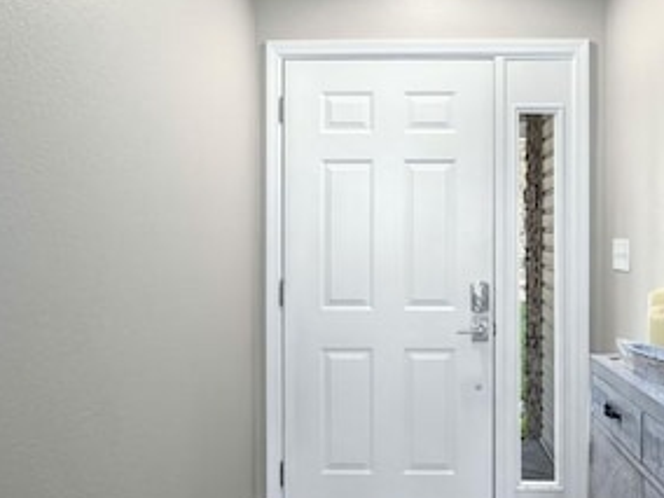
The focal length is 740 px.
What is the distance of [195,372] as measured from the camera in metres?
2.41

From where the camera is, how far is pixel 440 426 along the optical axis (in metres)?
3.12

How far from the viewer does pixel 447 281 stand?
3.09 m

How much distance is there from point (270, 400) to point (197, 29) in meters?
1.57

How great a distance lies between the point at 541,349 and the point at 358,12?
1.63 metres

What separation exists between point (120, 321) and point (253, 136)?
1474 millimetres

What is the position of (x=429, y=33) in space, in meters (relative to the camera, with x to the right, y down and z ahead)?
(0.42, -0.91, 3.08)

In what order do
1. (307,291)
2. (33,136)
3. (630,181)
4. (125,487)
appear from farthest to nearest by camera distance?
(307,291)
(630,181)
(125,487)
(33,136)

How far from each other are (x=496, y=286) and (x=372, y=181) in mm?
688

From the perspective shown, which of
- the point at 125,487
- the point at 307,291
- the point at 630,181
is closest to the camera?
the point at 125,487

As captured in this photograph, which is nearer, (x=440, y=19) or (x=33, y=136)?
(x=33, y=136)

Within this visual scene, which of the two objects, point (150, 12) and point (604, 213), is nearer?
point (150, 12)

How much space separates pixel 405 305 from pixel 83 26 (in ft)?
6.10

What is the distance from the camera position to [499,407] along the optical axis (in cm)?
310

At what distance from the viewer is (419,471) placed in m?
3.14

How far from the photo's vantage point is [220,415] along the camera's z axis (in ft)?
8.96

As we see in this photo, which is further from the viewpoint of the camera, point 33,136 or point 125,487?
point 125,487

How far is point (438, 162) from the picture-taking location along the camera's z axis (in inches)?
121

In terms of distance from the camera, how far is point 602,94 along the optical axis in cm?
300

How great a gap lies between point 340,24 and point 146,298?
5.43ft

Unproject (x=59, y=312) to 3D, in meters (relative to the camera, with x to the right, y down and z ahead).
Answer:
(-0.53, 0.13, 1.53)

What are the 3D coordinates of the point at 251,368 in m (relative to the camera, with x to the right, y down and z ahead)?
(-0.33, 0.50, 3.14)

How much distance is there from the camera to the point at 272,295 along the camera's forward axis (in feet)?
10.4
